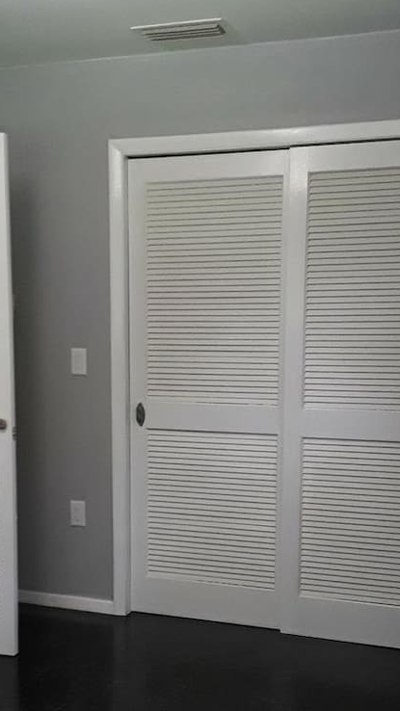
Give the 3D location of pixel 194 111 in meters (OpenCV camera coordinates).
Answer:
(-0.03, -1.03, 3.59)

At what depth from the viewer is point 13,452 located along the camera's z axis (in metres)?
3.29

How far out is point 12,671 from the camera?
313cm

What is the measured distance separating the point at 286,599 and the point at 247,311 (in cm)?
126

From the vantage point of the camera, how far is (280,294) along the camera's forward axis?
139 inches

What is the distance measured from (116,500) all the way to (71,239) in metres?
1.19

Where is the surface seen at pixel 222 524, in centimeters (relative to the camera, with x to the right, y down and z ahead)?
(10, 76, 367)

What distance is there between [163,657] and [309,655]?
60 cm

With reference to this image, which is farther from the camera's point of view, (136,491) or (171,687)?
(136,491)

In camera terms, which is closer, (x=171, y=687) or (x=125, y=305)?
(x=171, y=687)

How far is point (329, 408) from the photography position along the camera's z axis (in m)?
3.48

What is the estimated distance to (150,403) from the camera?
147 inches

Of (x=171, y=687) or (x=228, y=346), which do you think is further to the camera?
(x=228, y=346)

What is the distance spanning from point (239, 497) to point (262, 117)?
162 centimetres

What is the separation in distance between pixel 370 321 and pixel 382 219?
0.41 metres

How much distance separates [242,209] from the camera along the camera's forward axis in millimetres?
3576

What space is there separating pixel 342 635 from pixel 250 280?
1.57 m

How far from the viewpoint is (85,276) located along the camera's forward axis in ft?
12.3

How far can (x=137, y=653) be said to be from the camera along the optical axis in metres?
3.33

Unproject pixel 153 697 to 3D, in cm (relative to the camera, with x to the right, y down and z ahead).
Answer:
(-17, 124, 293)

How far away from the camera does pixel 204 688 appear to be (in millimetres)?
3010
